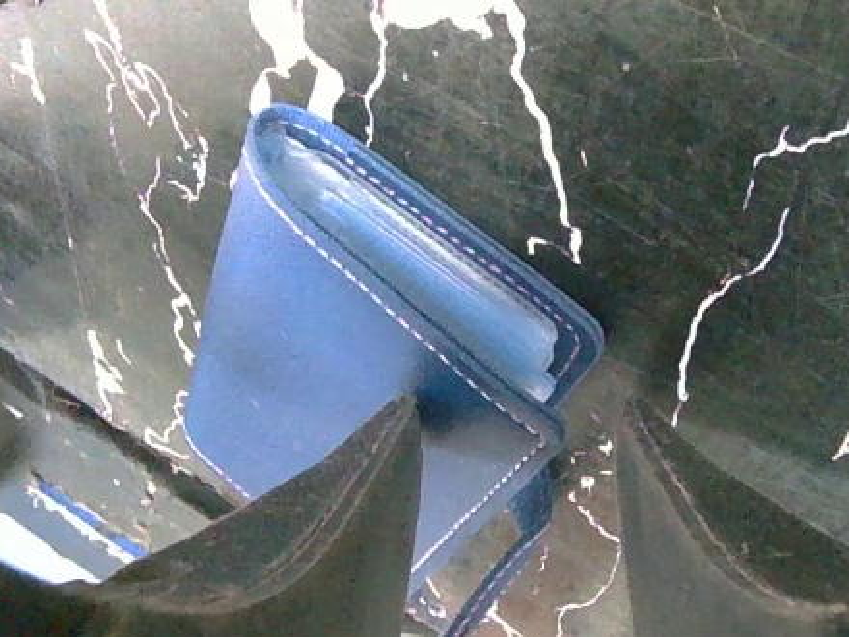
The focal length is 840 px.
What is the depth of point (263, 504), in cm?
9.4
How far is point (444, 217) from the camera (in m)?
0.148
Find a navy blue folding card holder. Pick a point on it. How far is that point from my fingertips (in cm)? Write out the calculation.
Where the fingertips would meet: pixel (515, 409), depth ~ 14.9 cm
Navy blue folding card holder: pixel (340, 327), depth ~ 15.1 cm
Ahead = object depth - fingertip depth = 15.1 - 14.9 = 0.2 cm
Right of the fingertips ~ -3.2 cm
Down from the fingertips ~ -1.4 cm
Straight-line distance = sqrt(ahead**2 + right**2 + down**2) = sqrt(0.2**2 + (-3.2)**2 + (-1.4)**2) = 3.5 cm
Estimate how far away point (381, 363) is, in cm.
15.1
